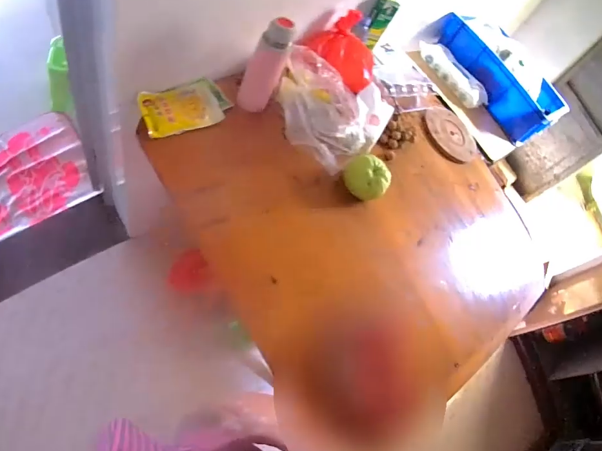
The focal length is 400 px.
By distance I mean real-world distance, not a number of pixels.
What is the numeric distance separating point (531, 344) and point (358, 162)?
158.9 cm

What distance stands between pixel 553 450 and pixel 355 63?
1986 mm

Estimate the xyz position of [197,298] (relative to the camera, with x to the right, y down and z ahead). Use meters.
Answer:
(-0.332, 0.235, 1.236)

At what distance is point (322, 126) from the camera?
0.82m

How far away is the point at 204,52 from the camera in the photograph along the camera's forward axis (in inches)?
30.25

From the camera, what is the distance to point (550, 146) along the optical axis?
188.3 cm

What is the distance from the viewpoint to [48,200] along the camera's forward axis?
1.30 metres

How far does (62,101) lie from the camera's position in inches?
54.99

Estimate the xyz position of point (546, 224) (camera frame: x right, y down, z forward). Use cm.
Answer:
(154.6, -6.4, 214.2)

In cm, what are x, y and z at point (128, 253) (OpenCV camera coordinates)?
(-60.7, 9.0, 131.8)

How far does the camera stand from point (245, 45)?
0.79m

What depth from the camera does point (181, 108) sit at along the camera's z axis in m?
0.78

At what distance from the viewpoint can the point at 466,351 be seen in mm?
805

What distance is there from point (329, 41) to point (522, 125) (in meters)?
0.75

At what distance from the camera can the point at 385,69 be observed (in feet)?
3.47
